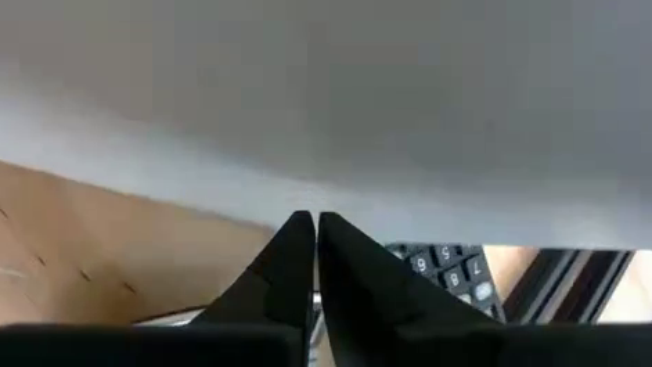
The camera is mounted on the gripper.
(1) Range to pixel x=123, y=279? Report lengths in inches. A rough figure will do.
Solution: The camera sees pixel x=123, y=279 at a depth of 8 inches.
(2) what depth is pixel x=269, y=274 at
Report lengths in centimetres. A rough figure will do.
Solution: Relative to the camera, pixel x=269, y=274 sits at a depth of 7 centimetres.
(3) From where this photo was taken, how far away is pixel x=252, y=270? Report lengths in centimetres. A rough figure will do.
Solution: The estimated depth of pixel x=252, y=270 from the camera is 7 centimetres.
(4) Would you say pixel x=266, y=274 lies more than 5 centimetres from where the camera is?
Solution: yes
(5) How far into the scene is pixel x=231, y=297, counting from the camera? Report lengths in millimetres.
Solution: In camera coordinates, pixel x=231, y=297 has a depth of 65 millimetres.
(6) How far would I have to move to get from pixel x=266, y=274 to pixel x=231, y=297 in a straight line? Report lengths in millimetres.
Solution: The segment joining pixel x=266, y=274 and pixel x=231, y=297 has a length of 9 millimetres.
